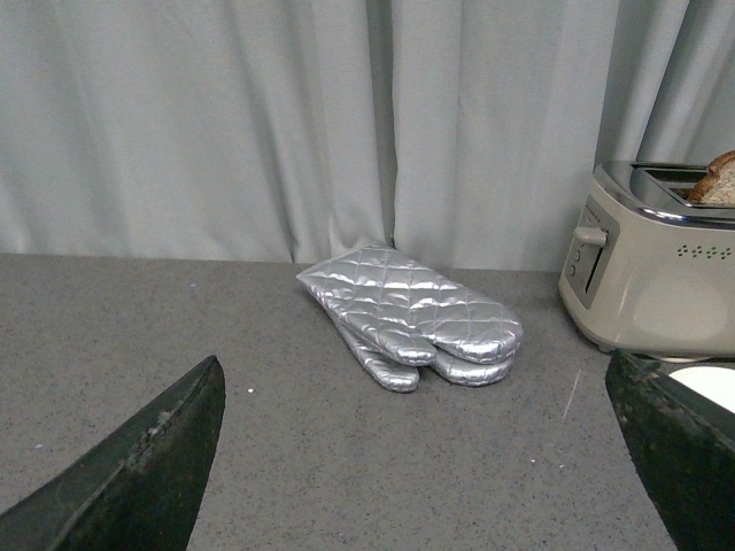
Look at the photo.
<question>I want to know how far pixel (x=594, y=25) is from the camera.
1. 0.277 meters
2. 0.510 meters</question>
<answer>2. 0.510 meters</answer>
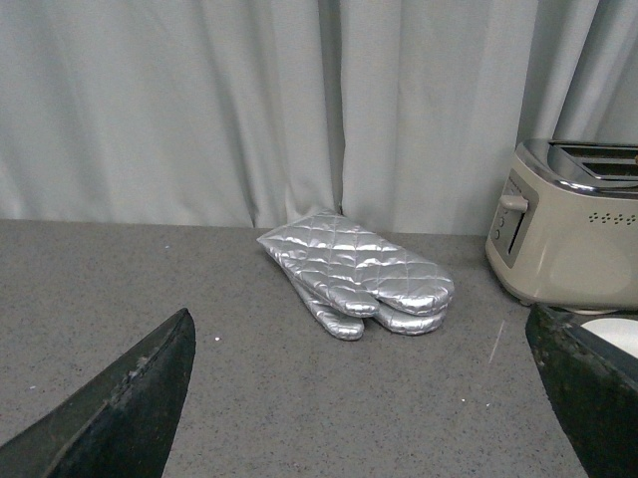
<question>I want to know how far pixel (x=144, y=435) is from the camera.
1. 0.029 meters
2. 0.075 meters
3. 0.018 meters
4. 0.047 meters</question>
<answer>2. 0.075 meters</answer>
